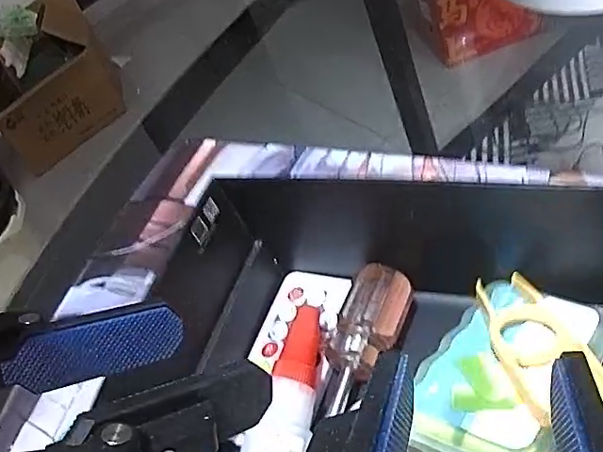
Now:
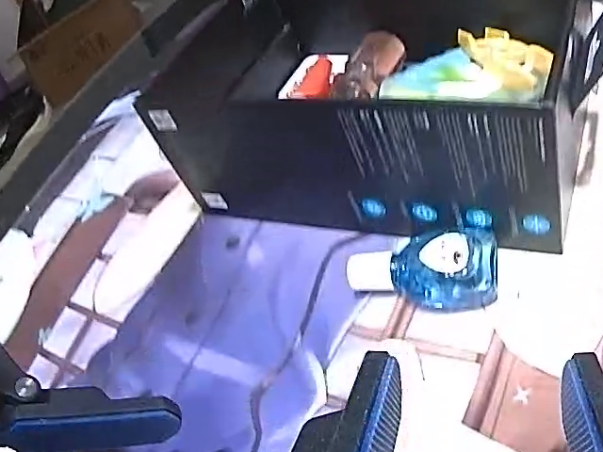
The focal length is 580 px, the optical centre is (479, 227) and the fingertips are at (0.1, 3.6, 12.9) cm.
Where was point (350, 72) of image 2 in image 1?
[346, 336]
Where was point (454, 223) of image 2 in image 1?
out of view
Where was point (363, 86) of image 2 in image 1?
[361, 359]
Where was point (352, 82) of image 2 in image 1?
[349, 355]
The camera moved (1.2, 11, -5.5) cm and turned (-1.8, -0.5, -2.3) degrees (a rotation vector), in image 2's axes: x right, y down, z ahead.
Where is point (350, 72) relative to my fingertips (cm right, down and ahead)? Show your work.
In image 1: (346, 336)
Lens distortion: small
With the camera's turn undone = (346, 336) rotated by (1.8, 0.5, 2.3) degrees = (348, 312)
Parallax in y = 312 - 72 = 240 px
Pixels from centre = 312 - 227 = 85 px
Depth = (focal length * move down - pixels from centre * move ahead) / parallax = (580 * 11 - 85 * (-5.5)) / 240 = (6380 - (-467.5)) / 240 = 6847.5 / 240 = 28.5 cm
Right of the camera ~ -6.6 cm
Down from the camera ~ -8.0 cm
From the fingertips = (right, down, depth) - fingertips = (-6.6, -8.0, 28.5) - (0.1, 3.6, 12.9) = (-6.7, -11.6, 15.6) cm
Between the fingers? no
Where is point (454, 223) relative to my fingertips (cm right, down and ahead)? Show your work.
In image 1: out of view, so can't triangulate
Estimated depth ~ 22.1 cm
Right of the camera = (x - centre x) * depth / focal length = (454 - 479) * 22.1 / 580 = -1.0 cm
Down from the camera = (y - centre y) * depth / focal length = (223 - 227) * 22.1 / 580 = -0.2 cm
From the fingertips = (right, down, depth) - fingertips = (-1.0, -0.2, 22.1) - (0.1, 3.6, 12.9) = (-1.1, -3.8, 9.2) cm
Between the fingers? no
